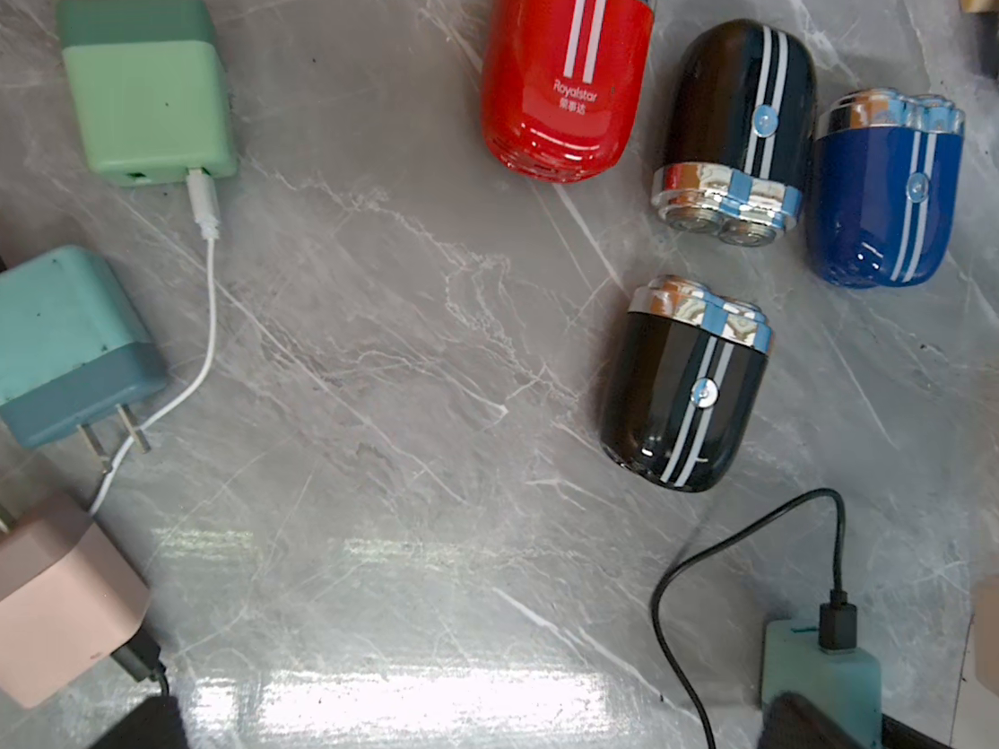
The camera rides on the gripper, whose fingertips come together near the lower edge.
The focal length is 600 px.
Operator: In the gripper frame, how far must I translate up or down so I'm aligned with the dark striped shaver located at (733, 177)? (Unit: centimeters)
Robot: up 5.4
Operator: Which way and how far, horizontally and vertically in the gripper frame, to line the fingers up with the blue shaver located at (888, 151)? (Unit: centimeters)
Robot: right 15.6; up 6.0
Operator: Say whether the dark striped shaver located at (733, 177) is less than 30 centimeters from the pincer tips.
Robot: yes
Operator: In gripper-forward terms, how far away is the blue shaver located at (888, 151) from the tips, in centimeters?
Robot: 17.9
